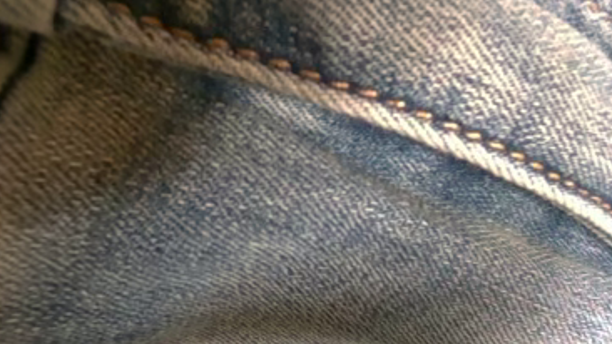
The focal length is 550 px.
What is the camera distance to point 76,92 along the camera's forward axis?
6.7 centimetres

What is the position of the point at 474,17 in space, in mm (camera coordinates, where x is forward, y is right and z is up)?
(69, 21, 19)

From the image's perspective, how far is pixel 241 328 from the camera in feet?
0.258

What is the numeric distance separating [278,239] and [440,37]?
3.3 centimetres

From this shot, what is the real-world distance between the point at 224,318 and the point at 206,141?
0.088 feet

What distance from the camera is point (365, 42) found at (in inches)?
2.59

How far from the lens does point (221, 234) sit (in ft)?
0.230

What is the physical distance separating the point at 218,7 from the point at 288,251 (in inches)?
1.23

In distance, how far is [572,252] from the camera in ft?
0.276

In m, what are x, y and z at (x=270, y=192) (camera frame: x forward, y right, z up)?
(0.069, -0.004, -0.003)

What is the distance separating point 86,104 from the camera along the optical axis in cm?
6.7

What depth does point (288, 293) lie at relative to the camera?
0.076m

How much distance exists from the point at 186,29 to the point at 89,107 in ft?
0.052

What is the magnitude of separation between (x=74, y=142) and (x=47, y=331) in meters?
0.027

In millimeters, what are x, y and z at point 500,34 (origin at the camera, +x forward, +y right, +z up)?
(70, 25, 17)

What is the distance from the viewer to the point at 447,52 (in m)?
0.068

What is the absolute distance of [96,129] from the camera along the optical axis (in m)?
0.068
